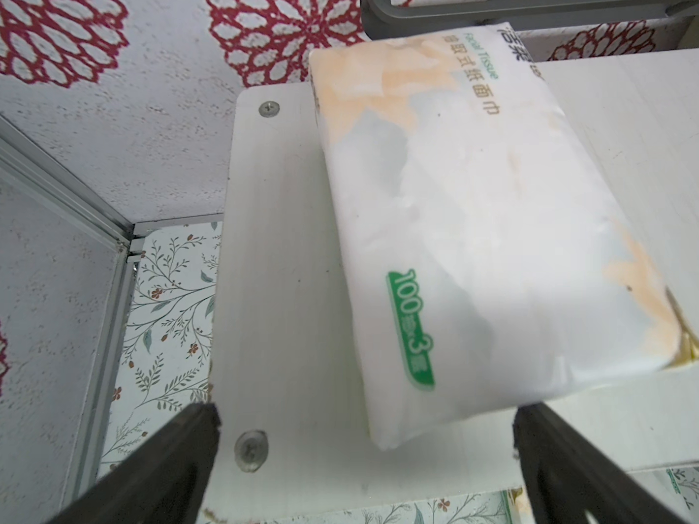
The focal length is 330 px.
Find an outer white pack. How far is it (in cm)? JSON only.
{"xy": [507, 290], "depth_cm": 8.5}
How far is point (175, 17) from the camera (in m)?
0.317
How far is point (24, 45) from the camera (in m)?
0.316
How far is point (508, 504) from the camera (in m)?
0.387
